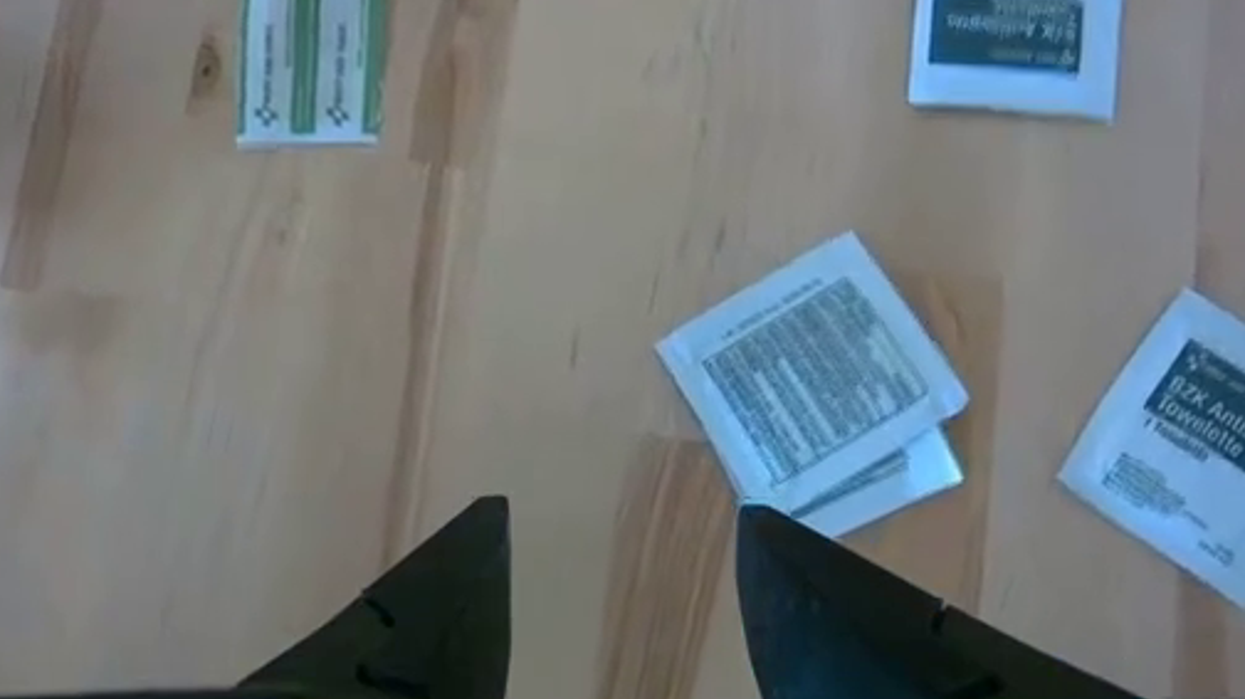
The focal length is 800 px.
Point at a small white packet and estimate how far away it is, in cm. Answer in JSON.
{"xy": [1199, 418], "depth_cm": 18.5}
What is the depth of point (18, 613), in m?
0.205
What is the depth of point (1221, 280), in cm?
19.0
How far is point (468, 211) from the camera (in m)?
0.208
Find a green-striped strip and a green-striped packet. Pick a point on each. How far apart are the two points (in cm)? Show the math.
Green-striped strip: pixel (310, 97), depth ≈ 21.5 cm
Green-striped packet: pixel (314, 8), depth ≈ 21.8 cm
Gap across the image ≈ 2.6 cm
Depth gap = 21.8 - 21.5 = 0.3 cm
Distance = √(gap across the image² + depth gap²) = √(2.6² + 0.3²) = 2.6 cm
